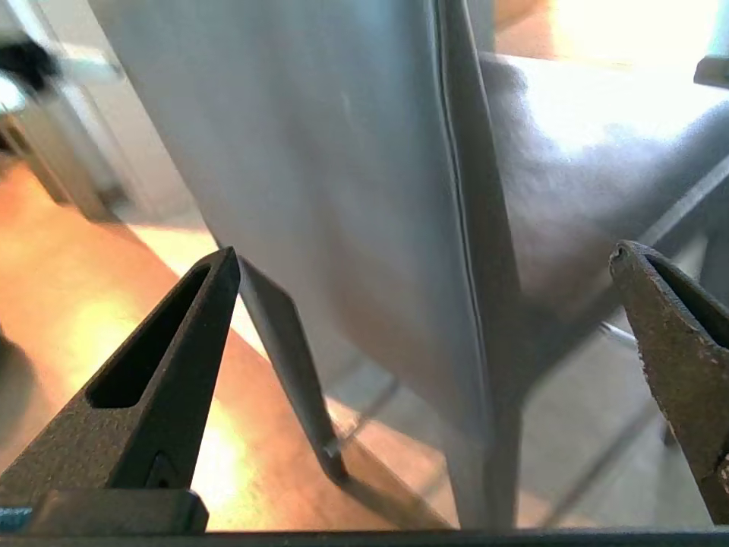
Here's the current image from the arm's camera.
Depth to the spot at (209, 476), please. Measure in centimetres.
Maybe 87.5 centimetres.
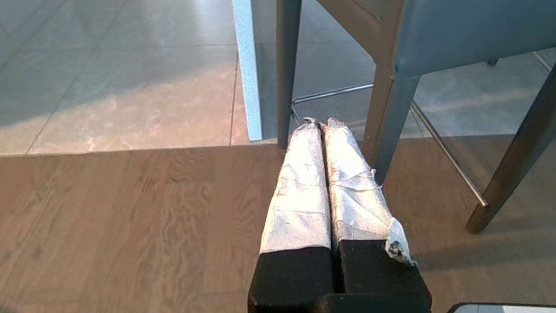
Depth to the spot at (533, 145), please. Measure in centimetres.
Maybe 57.1 centimetres.
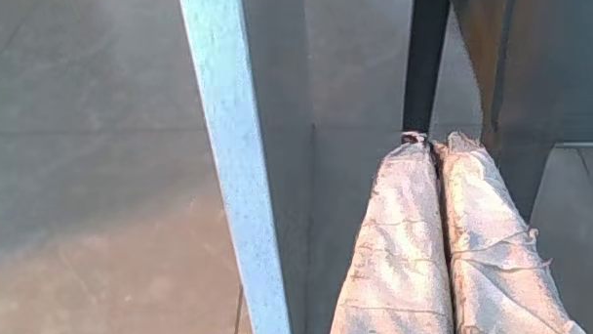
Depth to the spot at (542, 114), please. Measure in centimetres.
Maybe 35.8 centimetres.
